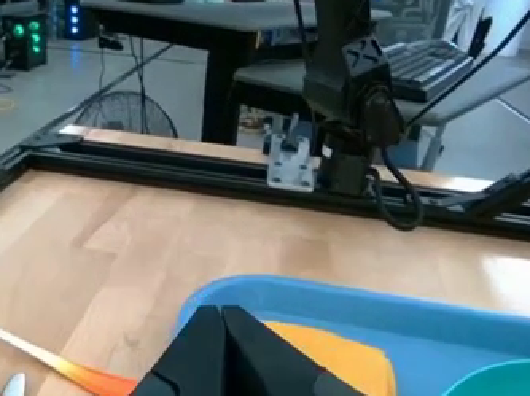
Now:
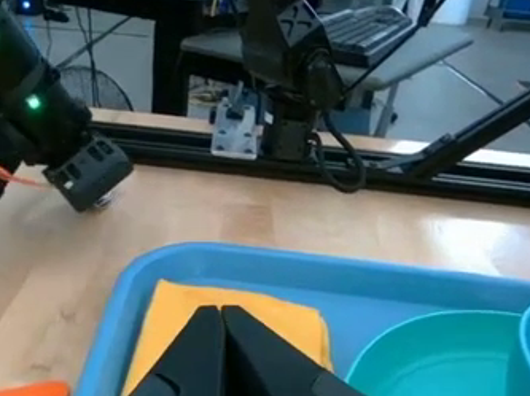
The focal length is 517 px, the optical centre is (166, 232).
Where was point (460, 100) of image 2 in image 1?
[512, 134]
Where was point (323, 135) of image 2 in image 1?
[381, 170]
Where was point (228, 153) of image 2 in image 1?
[284, 185]
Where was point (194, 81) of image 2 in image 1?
[241, 110]
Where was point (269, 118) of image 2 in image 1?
[328, 152]
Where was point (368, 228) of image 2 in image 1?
[429, 267]
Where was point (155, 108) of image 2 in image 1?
[204, 137]
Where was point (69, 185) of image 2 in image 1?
moved
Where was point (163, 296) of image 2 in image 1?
hidden
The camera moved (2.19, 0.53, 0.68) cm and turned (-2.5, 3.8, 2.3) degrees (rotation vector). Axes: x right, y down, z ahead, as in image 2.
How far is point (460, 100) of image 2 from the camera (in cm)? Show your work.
In image 1: (512, 134)
Lens distortion: small
Without the rotation = (512, 134) rotated by (2.5, -3.8, -2.3) degrees = (463, 102)
Disparity in x = 463 - 460 = 3 px, too small to triangulate
Depth by eye ≈ 371.9 cm
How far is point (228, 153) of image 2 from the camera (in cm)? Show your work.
In image 1: (284, 185)
Lens distortion: small
Without the rotation = (284, 185) rotated by (2.5, -3.8, -2.3) degrees = (247, 159)
Disparity in x = 247 - 228 = 19 px
Pixels from centre = 247 - 166 = 81 px
Depth = (focal length × move right - pixels from centre × move ahead) / disparity = (517 × 2.19 - 81 × 0.68) / 19 = (1132.23 - 55.08) / 19 = 1077.15 / 19 = 56.7 cm
